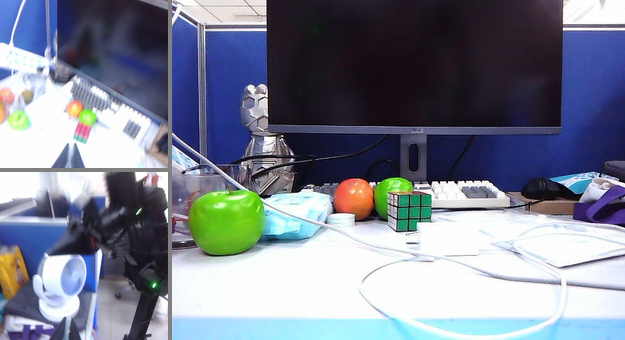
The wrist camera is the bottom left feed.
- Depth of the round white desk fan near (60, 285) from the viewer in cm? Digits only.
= 64.5
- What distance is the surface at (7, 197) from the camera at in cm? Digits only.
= 212.0
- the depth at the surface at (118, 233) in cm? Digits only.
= 32.1
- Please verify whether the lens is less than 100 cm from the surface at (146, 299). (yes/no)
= Yes
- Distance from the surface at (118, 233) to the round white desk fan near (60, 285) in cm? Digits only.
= 39.9
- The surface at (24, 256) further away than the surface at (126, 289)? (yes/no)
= No
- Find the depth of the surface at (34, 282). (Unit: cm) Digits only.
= 71.4
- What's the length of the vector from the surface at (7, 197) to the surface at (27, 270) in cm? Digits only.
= 153.7
